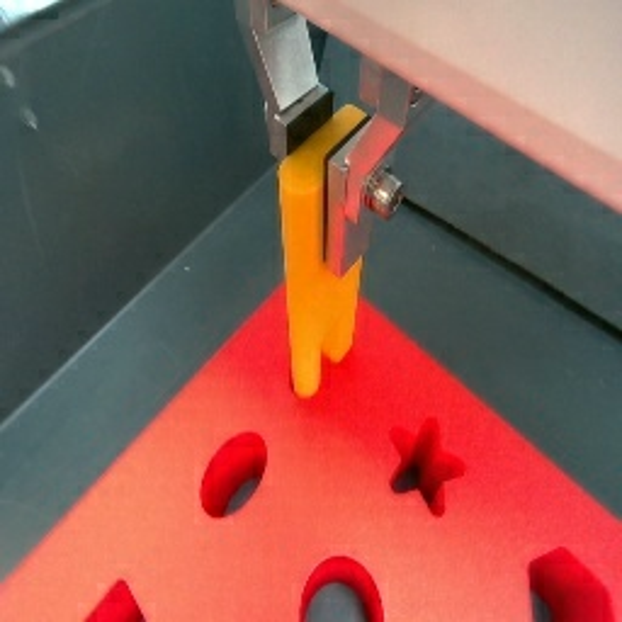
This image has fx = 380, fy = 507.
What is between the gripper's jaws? A yellow-orange piece with prongs at its lower end is held between the metal jaws.
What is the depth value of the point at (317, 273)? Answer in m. Its depth is about 0.144 m.
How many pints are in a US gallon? Eight pints
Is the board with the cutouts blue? No, the board with the cutouts is red.
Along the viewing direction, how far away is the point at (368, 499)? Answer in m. I'd estimate 0.169 m.
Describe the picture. A metal gripper holds a yellow-orange piece over a red board with shaped holes, inside a dark grey bin.
